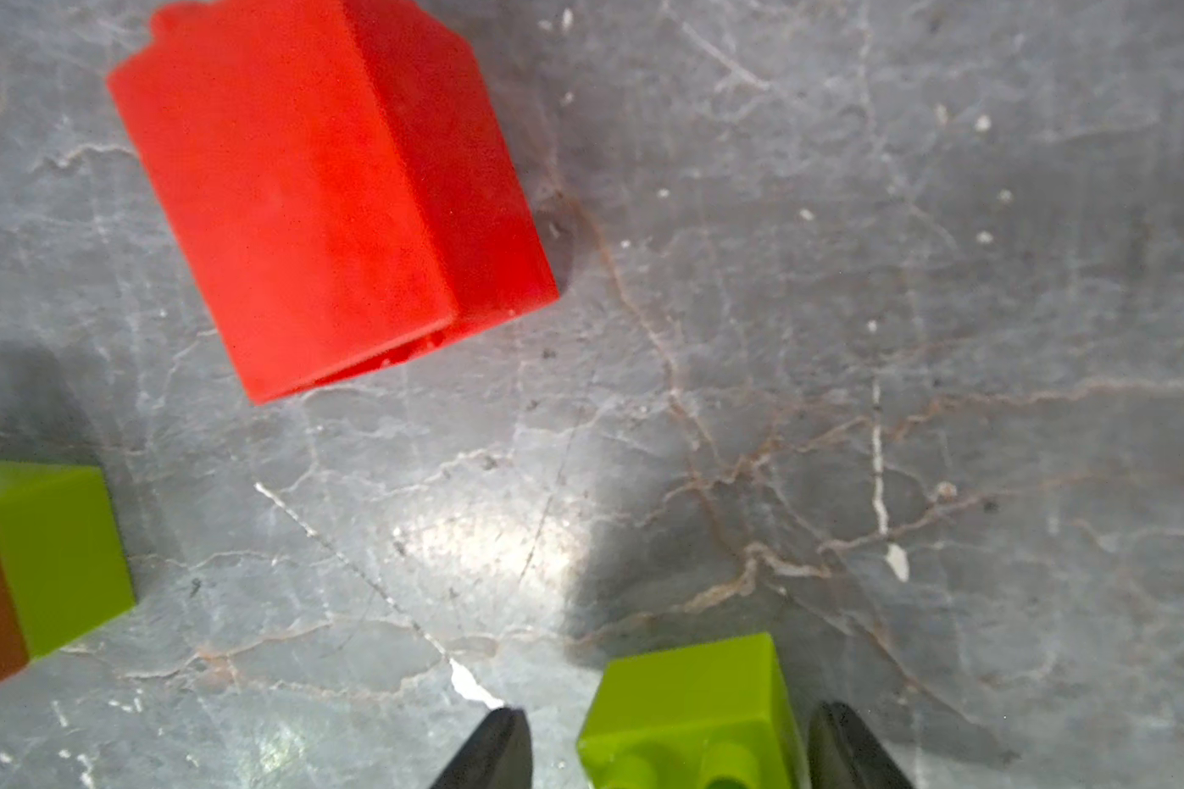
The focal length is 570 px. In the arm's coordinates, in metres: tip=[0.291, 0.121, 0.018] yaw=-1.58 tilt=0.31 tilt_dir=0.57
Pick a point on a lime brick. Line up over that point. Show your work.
Lime brick: pixel (696, 775)
Where the gripper would land: (672, 733)
Error right in the picture ≈ 0.005 m
Error up in the picture ≈ 0.001 m
Picture right, in the arm's axes = (cos(yaw), sin(yaw)) = (cos(-1.58), sin(-1.58)) = (-0.009, -1.000)
Picture up, in the arm's axes = (-sin(yaw), cos(yaw)) = (1.000, -0.009)
Move = error right × picture right + error up × picture up = 0.005 × (-0.009, -1.000) + 0.001 × (1.000, -0.009) = (0.001, -0.005) m
New position = tip + move = (0.291, 0.121) + (0.001, -0.005) = (0.292, 0.116) m
Distance to move = √(0.001² + (-0.005)²) = 0.005 m
Already lined up (within 0.02 m)? 0.005 < 0.02, so yes
